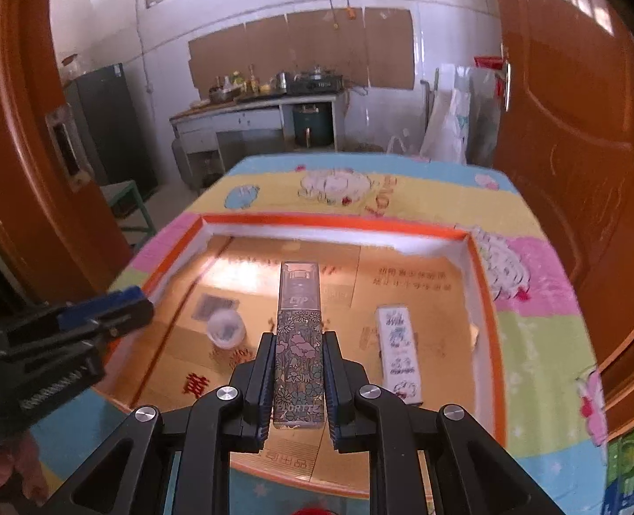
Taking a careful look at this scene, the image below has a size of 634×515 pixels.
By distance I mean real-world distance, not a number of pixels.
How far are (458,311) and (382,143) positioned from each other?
197.9 centimetres

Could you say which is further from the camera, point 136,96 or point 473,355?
point 136,96

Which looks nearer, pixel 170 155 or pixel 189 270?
pixel 189 270

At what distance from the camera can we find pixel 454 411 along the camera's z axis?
0.201 feet

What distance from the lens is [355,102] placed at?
1750mm

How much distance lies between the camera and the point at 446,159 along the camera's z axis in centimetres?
124.3

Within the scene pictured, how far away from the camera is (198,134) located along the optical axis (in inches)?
66.16

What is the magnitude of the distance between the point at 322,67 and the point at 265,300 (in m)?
2.045

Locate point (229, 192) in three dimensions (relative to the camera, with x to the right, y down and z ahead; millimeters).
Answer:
(-141, -108, 419)

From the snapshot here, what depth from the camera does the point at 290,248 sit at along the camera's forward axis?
0.923 feet

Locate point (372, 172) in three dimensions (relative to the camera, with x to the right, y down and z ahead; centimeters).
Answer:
(9.2, -14.0, 42.5)

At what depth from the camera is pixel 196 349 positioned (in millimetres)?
197

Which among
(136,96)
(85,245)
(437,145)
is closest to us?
(85,245)

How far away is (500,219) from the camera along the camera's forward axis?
0.310 meters

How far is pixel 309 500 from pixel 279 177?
0.432m

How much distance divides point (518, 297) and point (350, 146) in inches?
75.28

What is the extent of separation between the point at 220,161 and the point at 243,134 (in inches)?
10.71

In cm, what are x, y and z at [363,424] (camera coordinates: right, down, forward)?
(1.4, 4.7, 6.7)

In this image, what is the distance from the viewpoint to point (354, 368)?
0.299ft

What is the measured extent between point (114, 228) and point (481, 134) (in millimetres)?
1695

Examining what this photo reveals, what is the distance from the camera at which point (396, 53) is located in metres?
1.475

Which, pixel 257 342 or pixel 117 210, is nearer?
pixel 257 342

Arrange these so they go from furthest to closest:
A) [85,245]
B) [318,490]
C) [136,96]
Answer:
[136,96] > [85,245] > [318,490]
